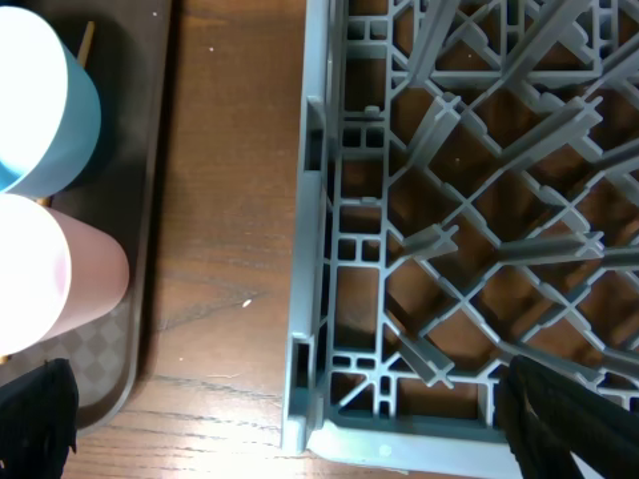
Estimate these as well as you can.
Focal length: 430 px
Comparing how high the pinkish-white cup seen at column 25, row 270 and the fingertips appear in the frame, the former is higher.
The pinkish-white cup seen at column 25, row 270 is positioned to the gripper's left.
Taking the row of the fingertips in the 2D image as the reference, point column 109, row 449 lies below it.
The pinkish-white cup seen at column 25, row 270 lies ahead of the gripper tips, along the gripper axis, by 149 millimetres.
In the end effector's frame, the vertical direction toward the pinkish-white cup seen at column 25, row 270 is down.
